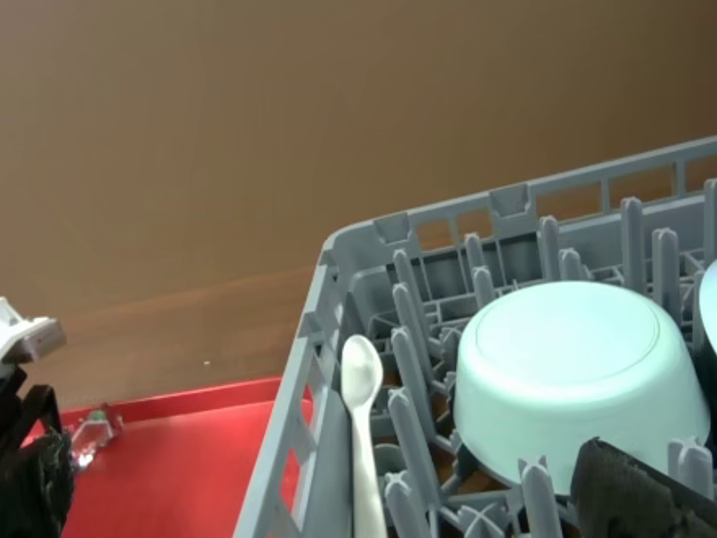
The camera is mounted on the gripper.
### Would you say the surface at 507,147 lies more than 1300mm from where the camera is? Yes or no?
No.

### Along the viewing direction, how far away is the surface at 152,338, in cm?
Roughly 61.0cm.

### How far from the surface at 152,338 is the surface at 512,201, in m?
Roughly 0.431m.

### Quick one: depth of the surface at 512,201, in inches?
Roughly 16.7in.

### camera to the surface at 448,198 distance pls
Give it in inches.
Roughly 23.8in.

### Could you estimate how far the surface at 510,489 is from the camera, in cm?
Roughly 27.1cm.

